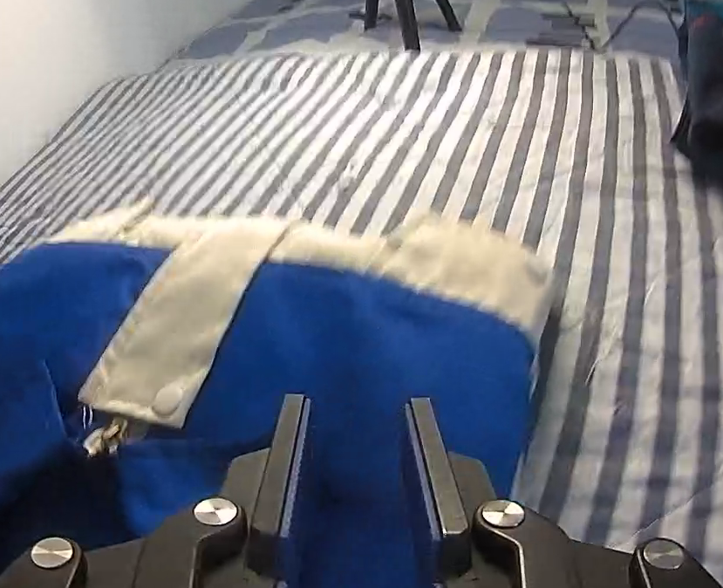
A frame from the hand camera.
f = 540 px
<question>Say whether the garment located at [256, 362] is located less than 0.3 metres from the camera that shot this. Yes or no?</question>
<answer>yes</answer>
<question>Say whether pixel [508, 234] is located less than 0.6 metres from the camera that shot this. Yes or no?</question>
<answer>yes</answer>
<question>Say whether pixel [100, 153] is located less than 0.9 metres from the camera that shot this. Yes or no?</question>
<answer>yes</answer>
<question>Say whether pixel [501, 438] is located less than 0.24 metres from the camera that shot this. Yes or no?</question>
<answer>yes</answer>
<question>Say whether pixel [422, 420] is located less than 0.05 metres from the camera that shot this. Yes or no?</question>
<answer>no</answer>
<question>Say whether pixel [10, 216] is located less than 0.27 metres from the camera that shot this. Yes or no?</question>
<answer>no</answer>
